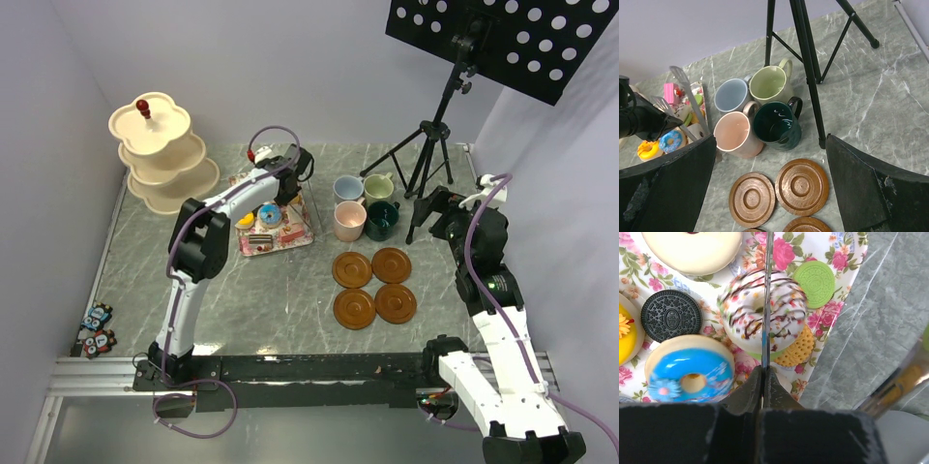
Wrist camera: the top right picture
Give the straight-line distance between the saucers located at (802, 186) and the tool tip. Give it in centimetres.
Around 27.2 cm.
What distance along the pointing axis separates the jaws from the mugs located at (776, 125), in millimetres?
Around 185 mm.
